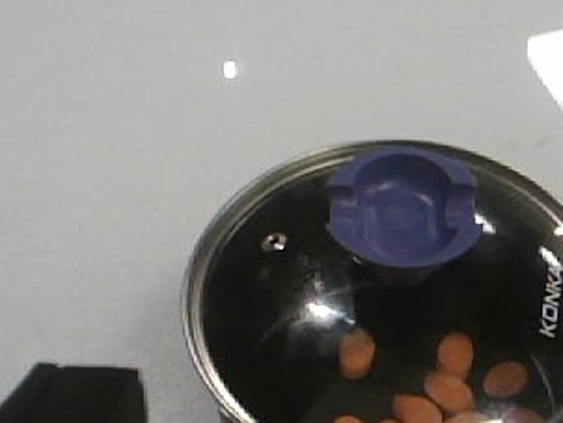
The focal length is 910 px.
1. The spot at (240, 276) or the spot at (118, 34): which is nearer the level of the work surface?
spot at (118, 34)
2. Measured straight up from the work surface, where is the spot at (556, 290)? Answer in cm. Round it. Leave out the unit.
8
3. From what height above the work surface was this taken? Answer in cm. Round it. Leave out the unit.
38
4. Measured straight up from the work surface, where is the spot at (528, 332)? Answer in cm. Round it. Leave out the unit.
5
